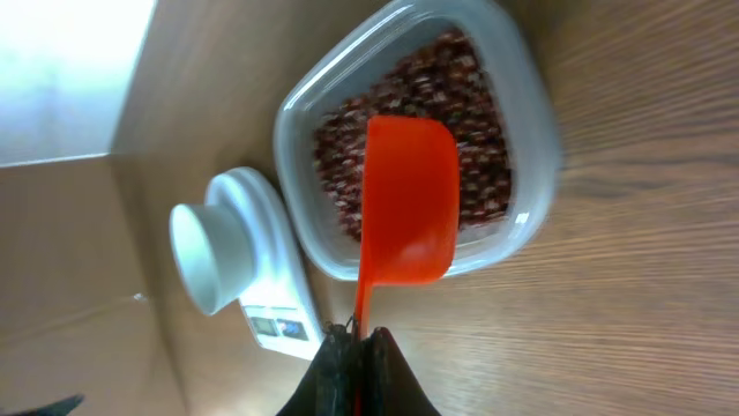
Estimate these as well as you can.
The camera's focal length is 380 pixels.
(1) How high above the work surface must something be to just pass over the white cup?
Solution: 8.7 cm
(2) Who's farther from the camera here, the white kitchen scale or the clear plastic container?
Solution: The white kitchen scale
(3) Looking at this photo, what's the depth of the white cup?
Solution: 34.7 cm
